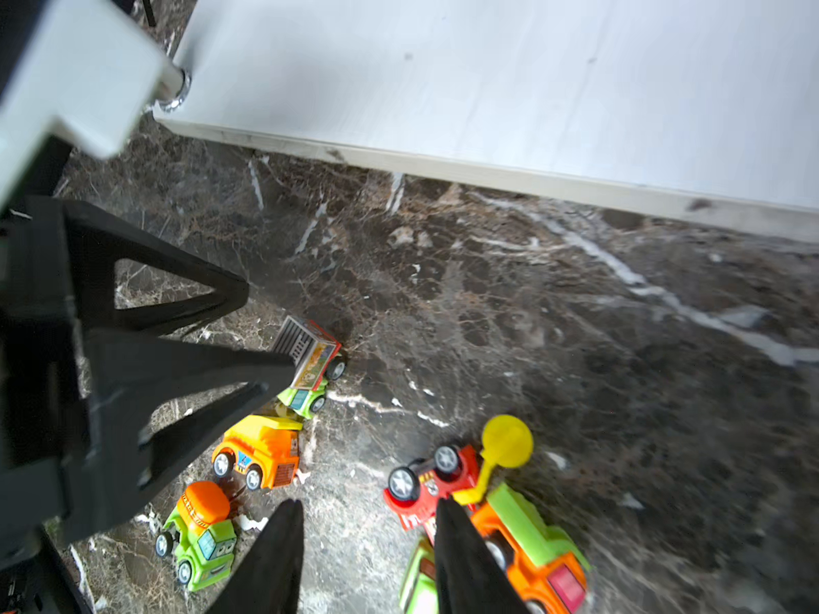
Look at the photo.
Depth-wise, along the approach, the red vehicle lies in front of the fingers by 4.4cm.
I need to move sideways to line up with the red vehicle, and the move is 2.7cm right.
